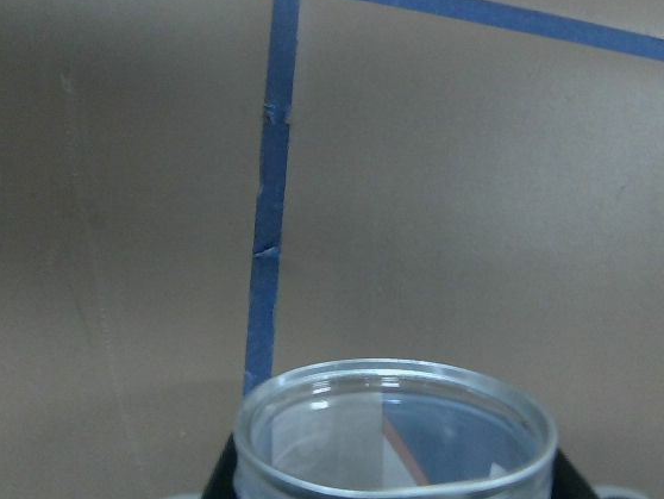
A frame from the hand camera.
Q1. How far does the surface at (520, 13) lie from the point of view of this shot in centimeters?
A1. About 23.0 cm.

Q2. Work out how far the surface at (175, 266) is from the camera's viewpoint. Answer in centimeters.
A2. Its depth is about 20.1 cm.

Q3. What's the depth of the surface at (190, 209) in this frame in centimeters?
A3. Looks like 20.2 cm.

